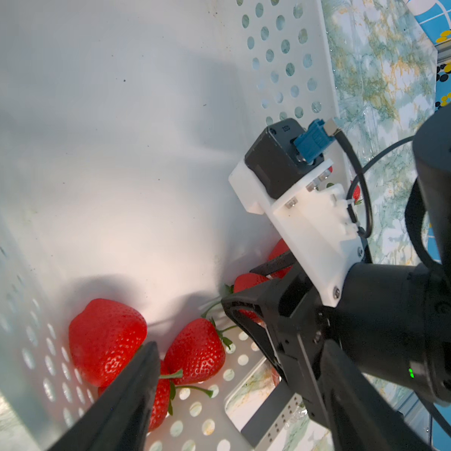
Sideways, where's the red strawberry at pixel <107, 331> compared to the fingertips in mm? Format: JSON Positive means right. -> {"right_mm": -76}
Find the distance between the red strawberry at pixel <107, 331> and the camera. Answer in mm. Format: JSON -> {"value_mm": 149}
